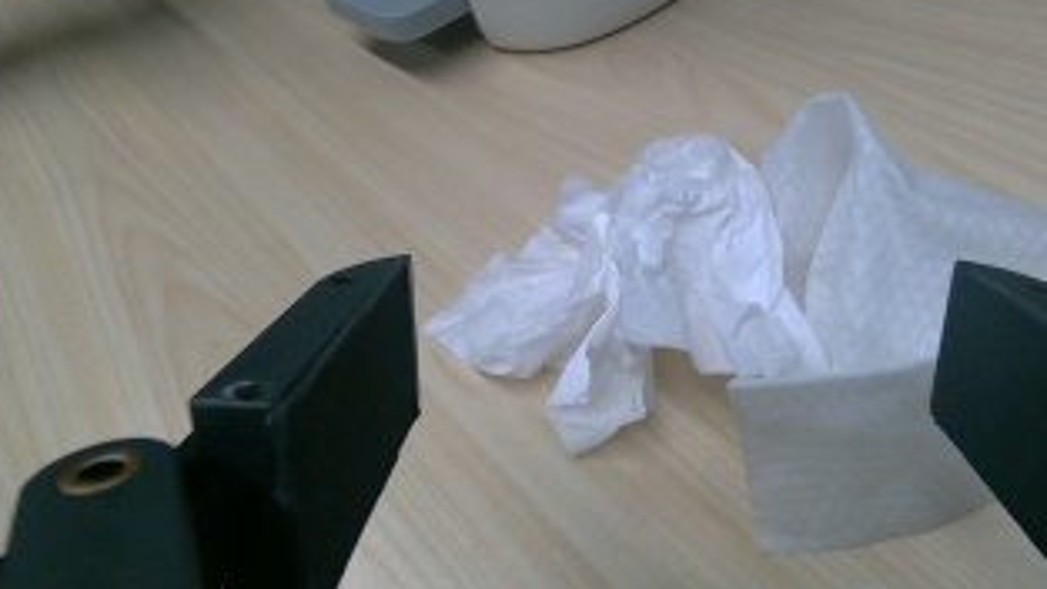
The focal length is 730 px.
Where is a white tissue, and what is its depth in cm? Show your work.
Pixel: (771, 269)
Opposite edges: (762, 546), (908, 168)
Apparent span = sqrt((908 - 762)^2 + (546 - 168)^2) = 405 px
Actual span ≈ 8.5 cm
Depth = focal length * actual span / apparent span = 730 * 8.5 / 405 = 15.3 cm
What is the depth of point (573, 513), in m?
0.16
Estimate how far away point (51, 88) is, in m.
0.35
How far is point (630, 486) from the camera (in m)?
0.17
